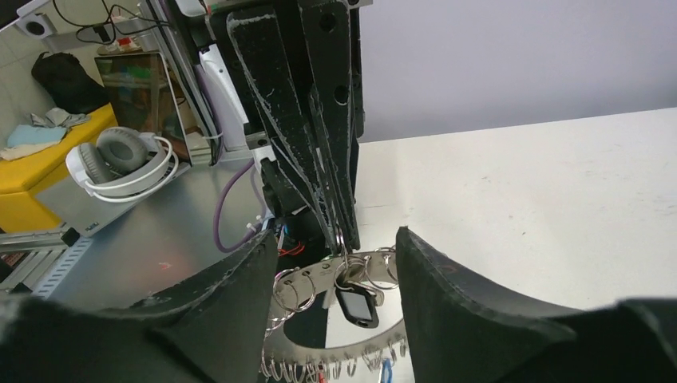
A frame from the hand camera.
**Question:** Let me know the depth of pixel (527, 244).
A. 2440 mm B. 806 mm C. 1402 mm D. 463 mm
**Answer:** D.

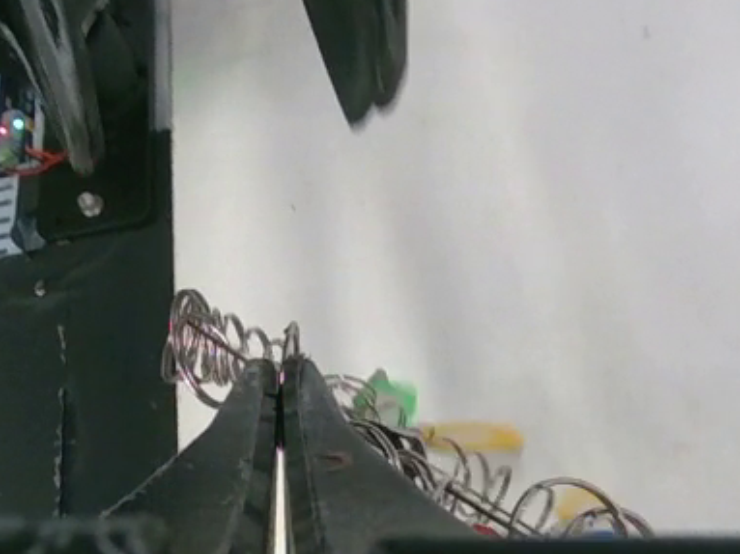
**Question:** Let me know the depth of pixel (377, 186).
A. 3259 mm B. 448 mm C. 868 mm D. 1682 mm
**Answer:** B.

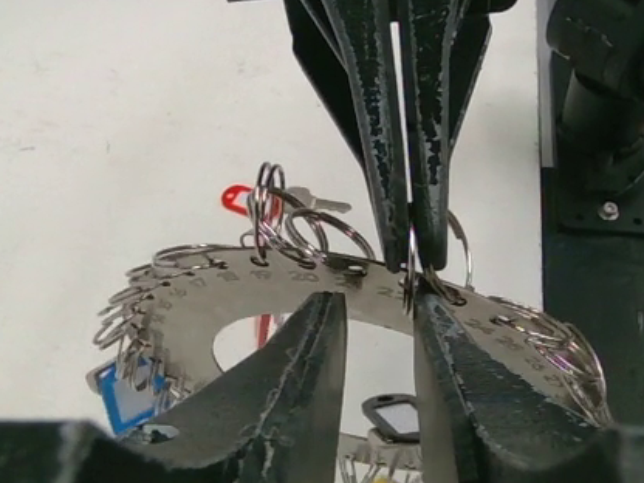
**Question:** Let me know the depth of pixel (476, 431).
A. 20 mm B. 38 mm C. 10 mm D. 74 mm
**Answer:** D.

